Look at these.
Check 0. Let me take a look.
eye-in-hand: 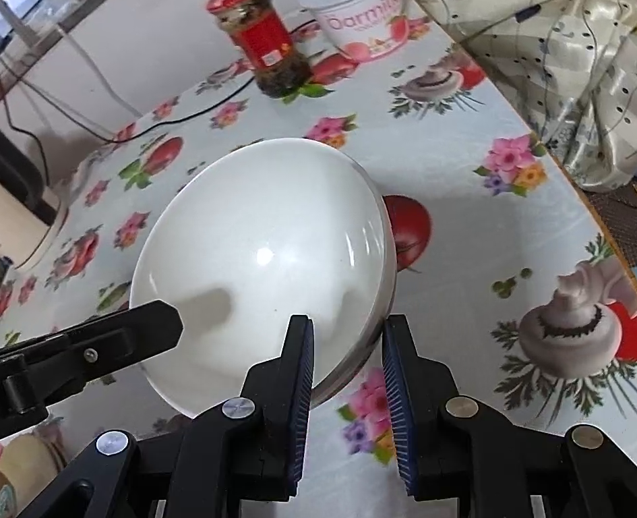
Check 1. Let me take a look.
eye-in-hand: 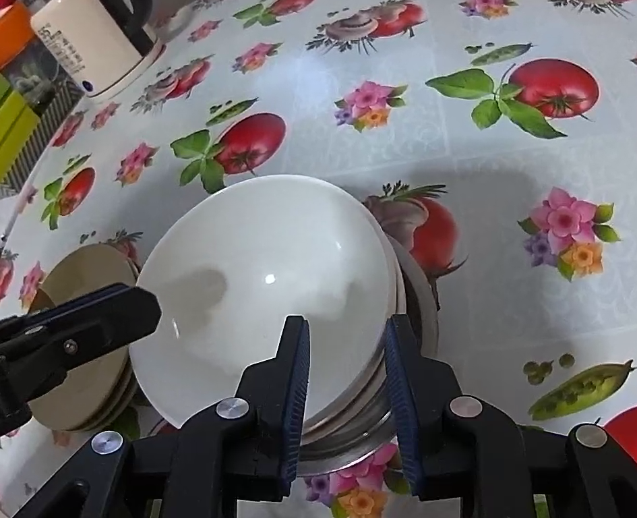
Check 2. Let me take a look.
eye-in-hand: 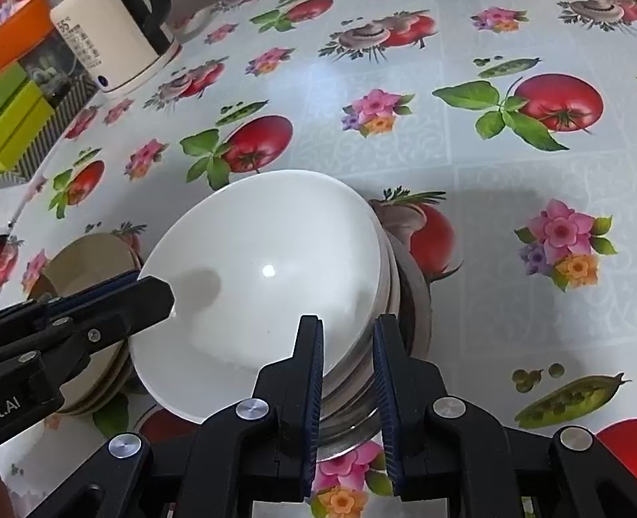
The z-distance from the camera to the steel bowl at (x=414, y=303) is 18 cm.
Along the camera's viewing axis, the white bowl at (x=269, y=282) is 19 cm out.
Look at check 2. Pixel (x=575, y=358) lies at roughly 17 cm from the camera.
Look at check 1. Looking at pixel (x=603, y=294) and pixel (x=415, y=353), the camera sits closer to pixel (x=415, y=353).
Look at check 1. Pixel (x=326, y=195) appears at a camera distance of 16 cm.
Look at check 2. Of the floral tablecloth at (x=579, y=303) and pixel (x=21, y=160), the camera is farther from pixel (x=21, y=160).
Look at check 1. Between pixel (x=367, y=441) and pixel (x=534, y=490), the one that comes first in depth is pixel (x=534, y=490).
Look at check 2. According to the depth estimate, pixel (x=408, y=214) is 25 cm from the camera.
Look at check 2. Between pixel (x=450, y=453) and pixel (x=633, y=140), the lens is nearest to pixel (x=450, y=453).
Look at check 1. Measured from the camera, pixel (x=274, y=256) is 18 cm away.
